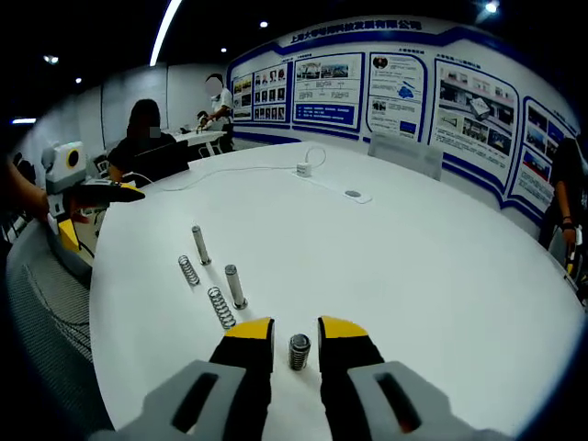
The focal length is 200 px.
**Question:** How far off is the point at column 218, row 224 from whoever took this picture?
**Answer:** About 0.333 m.

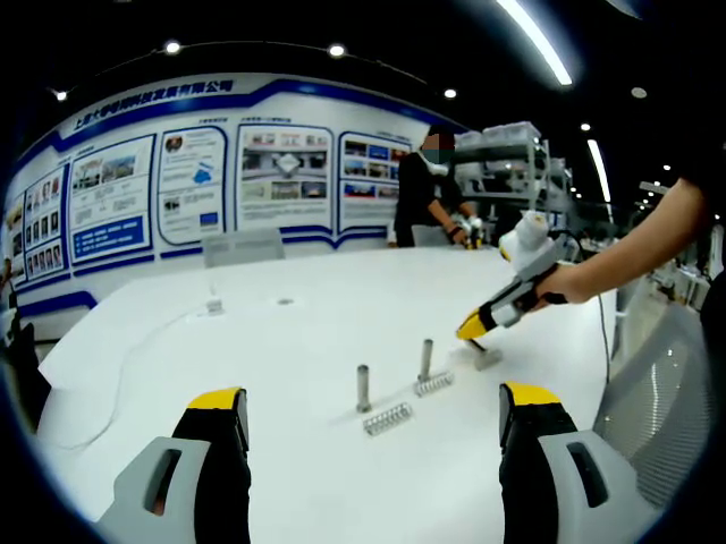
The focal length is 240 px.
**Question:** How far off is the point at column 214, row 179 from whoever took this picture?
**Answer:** About 1.671 m.

